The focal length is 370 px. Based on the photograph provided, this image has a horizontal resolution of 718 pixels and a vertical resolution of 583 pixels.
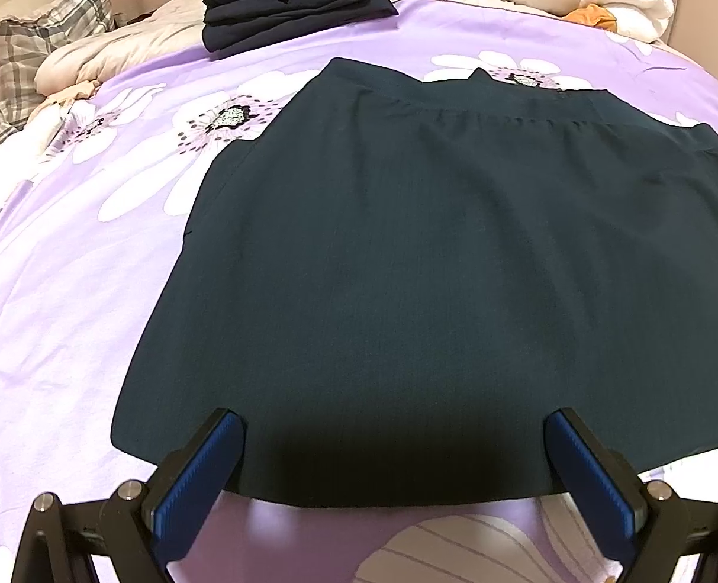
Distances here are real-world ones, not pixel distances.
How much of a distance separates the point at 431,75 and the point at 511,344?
347mm

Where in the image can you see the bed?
(59, 337)

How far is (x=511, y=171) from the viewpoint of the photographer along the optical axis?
19.3cm

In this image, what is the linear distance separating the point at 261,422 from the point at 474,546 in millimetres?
83

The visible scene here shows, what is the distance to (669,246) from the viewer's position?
0.477 ft

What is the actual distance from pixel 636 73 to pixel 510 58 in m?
0.305

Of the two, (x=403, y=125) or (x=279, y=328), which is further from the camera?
(x=403, y=125)

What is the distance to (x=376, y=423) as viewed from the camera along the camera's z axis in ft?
0.366

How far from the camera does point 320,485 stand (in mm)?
104

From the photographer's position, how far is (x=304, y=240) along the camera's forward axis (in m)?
0.155

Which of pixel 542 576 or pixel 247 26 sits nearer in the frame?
pixel 542 576

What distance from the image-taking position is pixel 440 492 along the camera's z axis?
10.1 centimetres

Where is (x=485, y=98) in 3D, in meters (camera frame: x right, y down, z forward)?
(0.100, -0.162, 0.260)

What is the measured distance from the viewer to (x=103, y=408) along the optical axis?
13.4cm

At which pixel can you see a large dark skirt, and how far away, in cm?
(472,277), 14.1 cm

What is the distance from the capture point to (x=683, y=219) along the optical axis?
0.158m

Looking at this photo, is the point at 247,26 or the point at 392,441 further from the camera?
the point at 247,26

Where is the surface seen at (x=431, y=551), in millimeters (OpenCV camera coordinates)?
(22, 86, 97)

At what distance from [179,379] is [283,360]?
0.133ft
